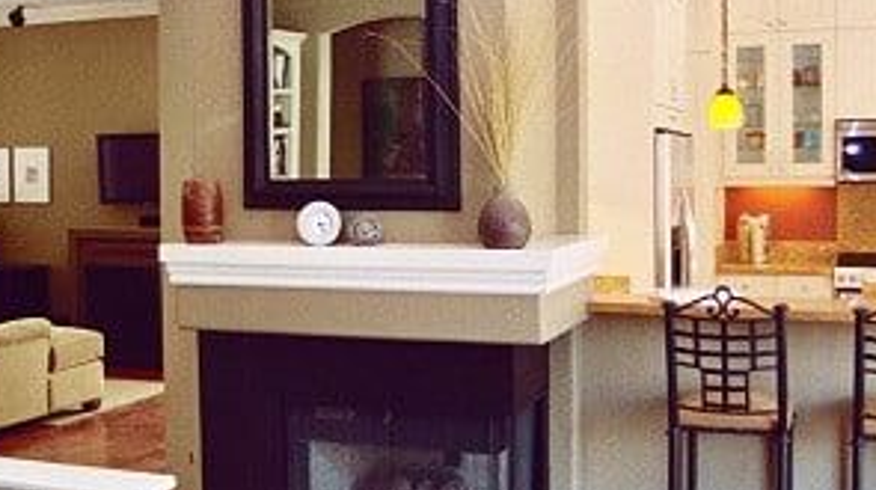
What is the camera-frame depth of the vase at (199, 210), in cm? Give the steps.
Opposite edges: (201, 177), (201, 243)
Actual size across the line of sight ~ 22.8 cm
Size in the image = 243 - 177 = 66 px
Focal length ~ 1190 px
Distance from the camera = focal length * actual size / size in the image = 1190 * 22.8 / 66 = 411.1 cm
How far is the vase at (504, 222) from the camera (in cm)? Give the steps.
Opposite edges: (503, 187), (503, 250)
Actual size across the line of sight ~ 19.6 cm
Size in the image = 250 - 187 = 63 px
Distance from the camera = focal length * actual size / size in the image = 1190 * 19.6 / 63 = 370.2 cm
